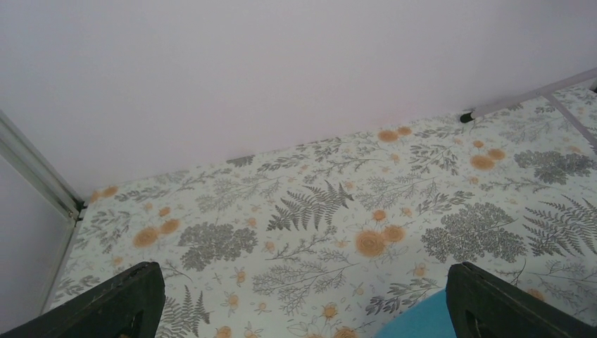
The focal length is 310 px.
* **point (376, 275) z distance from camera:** 423 mm
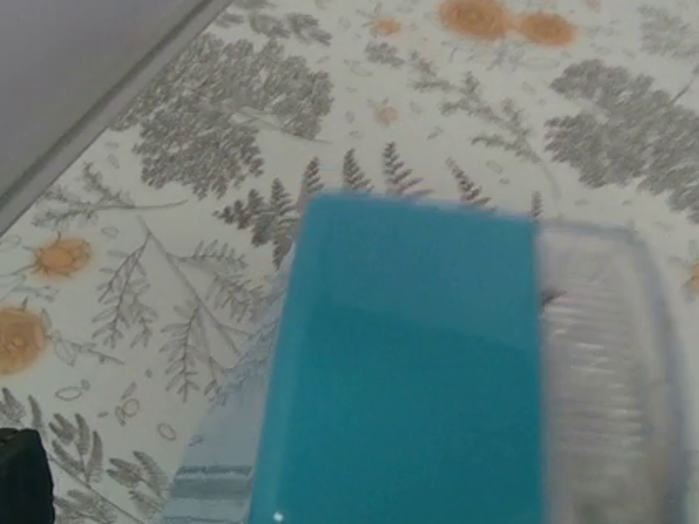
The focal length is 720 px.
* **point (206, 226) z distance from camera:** 311 mm
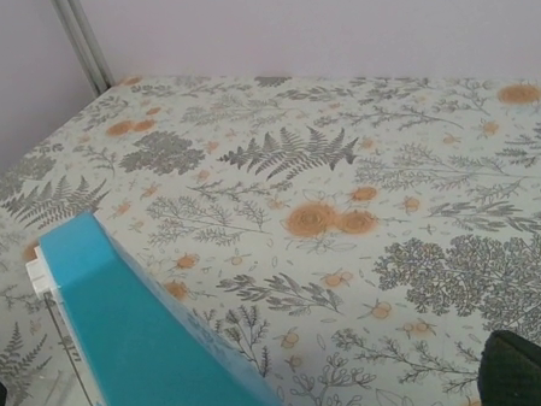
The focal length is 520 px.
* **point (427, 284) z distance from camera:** 395 mm
